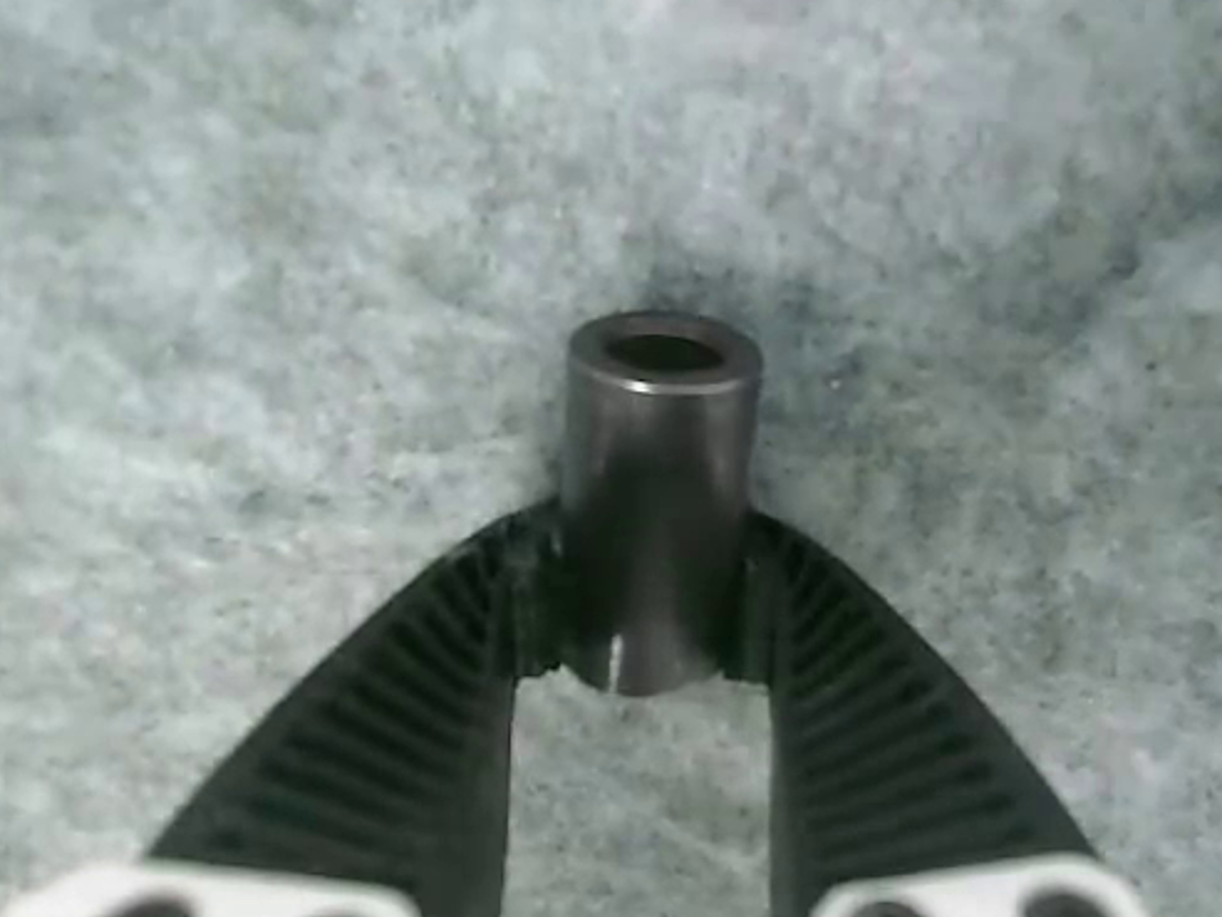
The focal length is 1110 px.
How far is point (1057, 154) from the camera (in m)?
0.12
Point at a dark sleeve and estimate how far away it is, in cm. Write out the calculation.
Position in the image: (660, 472)
Endpoints: (643, 693), (667, 310)
Span in the image = sqrt((667 - 643)**2 + (693 - 310)**2) = 384 px
Real span ~ 3.8 cm
Depth = focal length * real span / span in the image = 1110 * 3.8 / 384 = 11.0 cm
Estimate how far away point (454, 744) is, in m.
0.09
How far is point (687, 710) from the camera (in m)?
0.13
